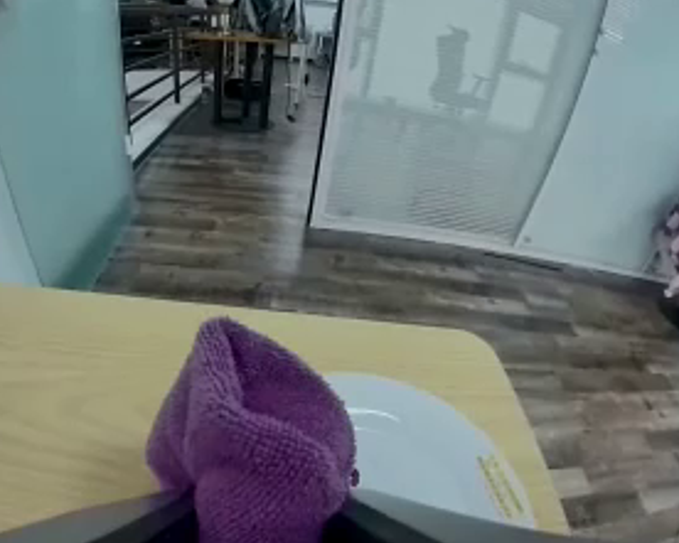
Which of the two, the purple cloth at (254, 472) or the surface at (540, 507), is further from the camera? the surface at (540, 507)
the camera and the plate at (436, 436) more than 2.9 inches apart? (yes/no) yes
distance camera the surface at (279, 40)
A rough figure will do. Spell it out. one hundred one inches
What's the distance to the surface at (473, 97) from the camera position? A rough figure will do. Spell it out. sixty-two inches
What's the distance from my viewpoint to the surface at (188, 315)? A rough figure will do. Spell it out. nine inches
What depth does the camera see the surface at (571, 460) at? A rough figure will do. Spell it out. forty-two inches
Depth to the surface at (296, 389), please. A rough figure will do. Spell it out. four inches
